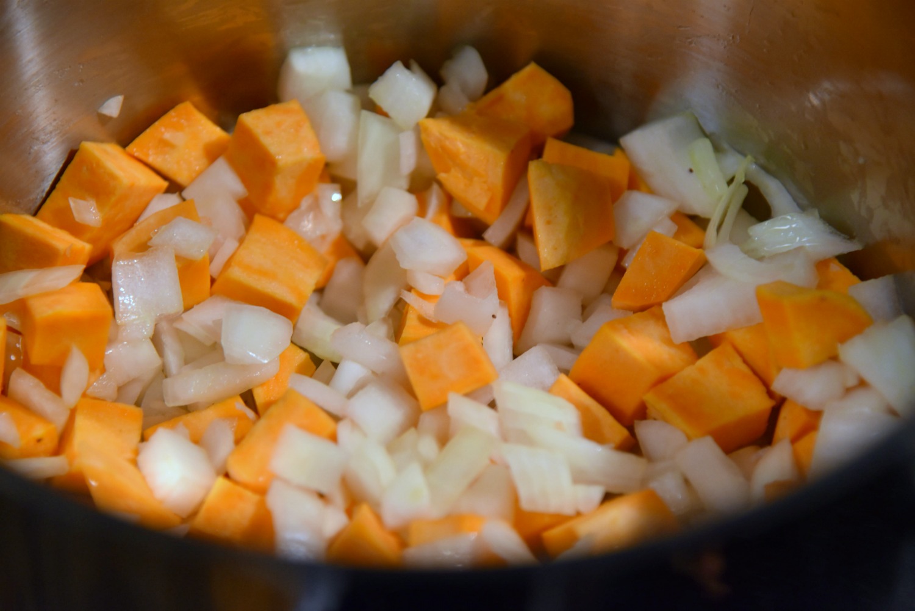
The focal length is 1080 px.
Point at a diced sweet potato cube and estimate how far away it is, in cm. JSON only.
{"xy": [615, 524], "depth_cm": 18.6}
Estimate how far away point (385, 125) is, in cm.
24.7
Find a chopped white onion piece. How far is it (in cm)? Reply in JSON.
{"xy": [215, 382], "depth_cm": 22.0}
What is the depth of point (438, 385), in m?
0.210
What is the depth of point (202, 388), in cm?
21.9
